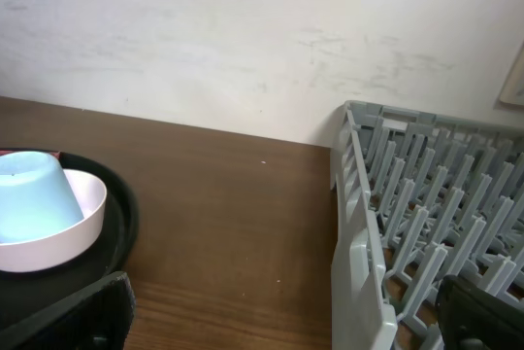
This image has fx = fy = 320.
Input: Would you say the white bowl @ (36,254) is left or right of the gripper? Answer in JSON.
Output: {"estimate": "left"}
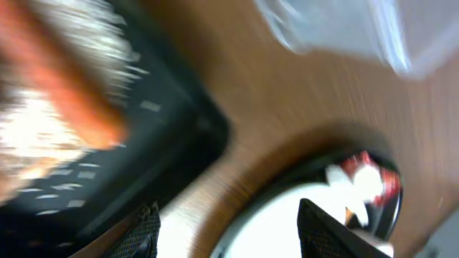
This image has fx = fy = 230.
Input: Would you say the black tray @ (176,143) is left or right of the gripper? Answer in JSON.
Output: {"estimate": "left"}
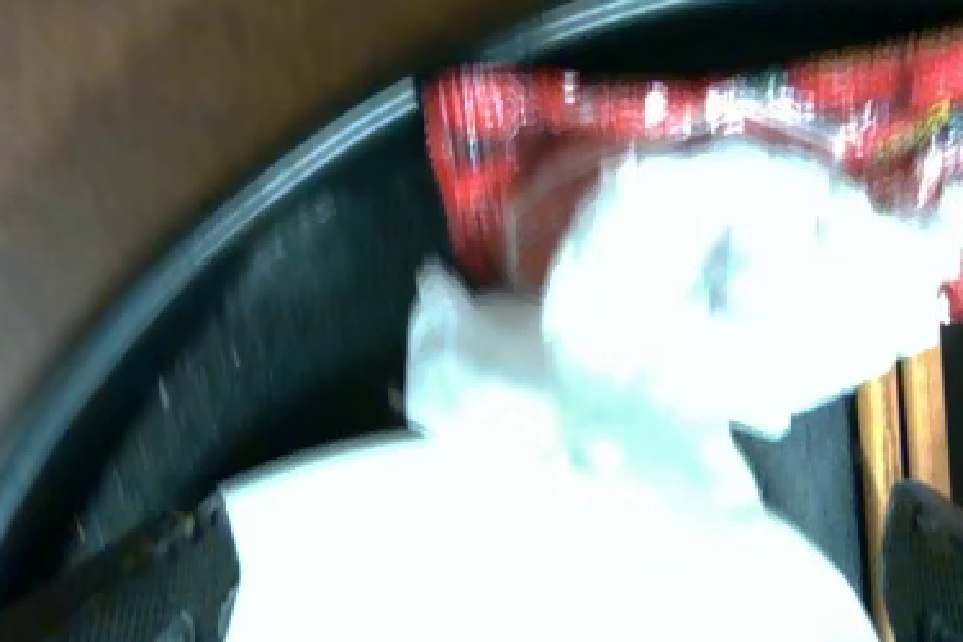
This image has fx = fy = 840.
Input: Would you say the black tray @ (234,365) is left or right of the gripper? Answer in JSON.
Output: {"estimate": "left"}
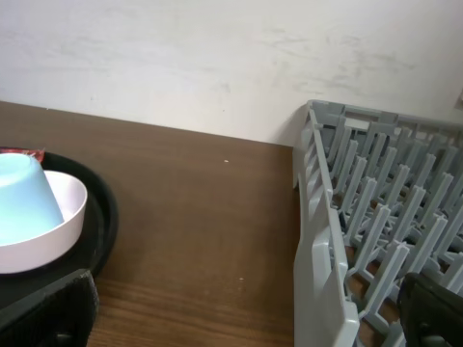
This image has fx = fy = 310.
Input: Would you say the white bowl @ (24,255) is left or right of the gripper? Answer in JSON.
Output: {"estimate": "left"}
